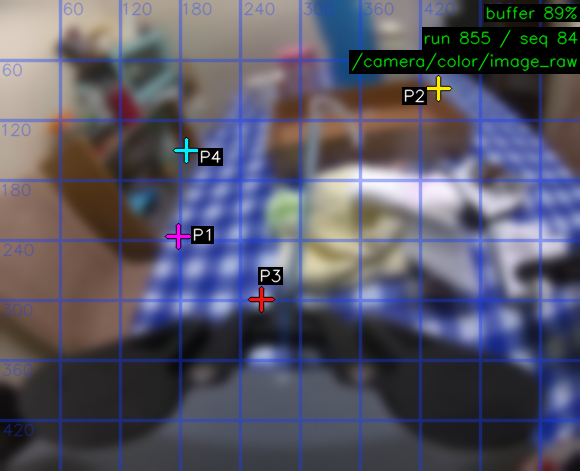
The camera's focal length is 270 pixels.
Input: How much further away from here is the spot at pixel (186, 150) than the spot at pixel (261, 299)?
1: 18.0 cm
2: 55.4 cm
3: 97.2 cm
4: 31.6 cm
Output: 3
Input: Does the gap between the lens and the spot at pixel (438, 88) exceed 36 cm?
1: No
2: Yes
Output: 2
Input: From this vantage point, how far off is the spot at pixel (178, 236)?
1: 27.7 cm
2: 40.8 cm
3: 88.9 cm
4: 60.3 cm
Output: 2
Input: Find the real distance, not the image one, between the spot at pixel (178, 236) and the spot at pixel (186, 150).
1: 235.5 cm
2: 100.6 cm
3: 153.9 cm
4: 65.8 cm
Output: 2
